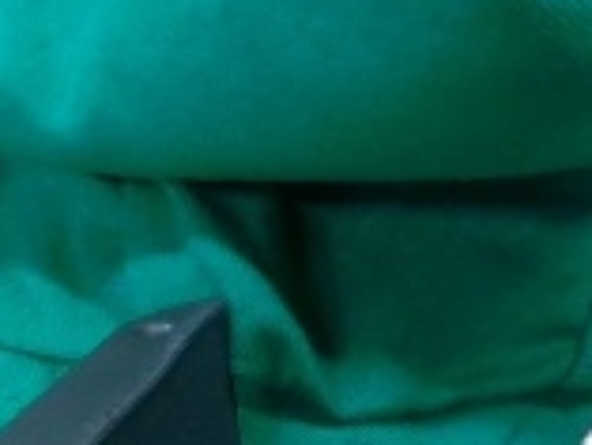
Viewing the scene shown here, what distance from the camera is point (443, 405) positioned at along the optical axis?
8.8 centimetres

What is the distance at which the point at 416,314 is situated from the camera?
94 millimetres

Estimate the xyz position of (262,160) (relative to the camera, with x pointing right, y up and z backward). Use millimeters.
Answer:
(-3, 7, -92)

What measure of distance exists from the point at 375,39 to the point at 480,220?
27 mm

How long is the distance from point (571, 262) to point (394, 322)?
0.071ft

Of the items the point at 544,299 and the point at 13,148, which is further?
the point at 13,148

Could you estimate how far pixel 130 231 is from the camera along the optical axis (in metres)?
0.111

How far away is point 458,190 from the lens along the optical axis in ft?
0.318

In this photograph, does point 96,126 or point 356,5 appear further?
point 96,126

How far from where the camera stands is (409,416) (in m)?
0.089

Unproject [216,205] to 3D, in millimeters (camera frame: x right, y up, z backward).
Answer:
(-9, 2, -106)

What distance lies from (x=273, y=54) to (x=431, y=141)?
1.8cm

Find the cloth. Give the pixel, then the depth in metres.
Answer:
[258,28], 0.085 metres

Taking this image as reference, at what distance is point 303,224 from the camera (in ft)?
0.337

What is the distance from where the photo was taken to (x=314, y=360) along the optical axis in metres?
0.093

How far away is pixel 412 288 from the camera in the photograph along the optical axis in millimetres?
95
